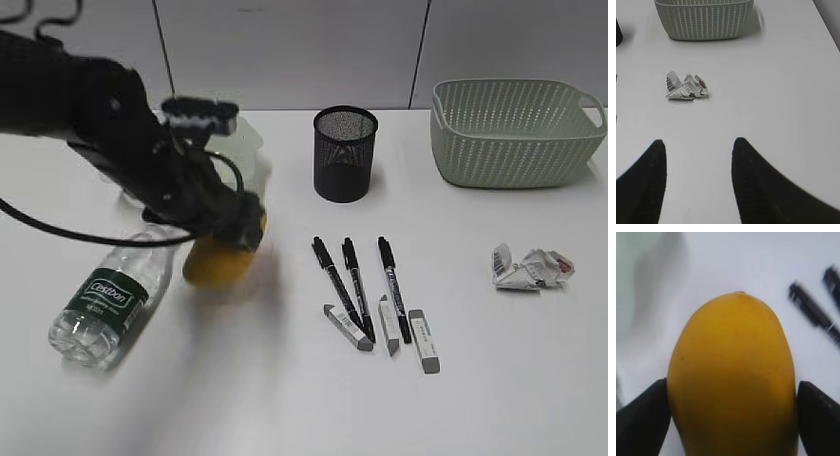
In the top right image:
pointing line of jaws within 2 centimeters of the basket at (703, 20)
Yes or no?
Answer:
no
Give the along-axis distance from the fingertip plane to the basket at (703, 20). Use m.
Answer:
0.389 meters
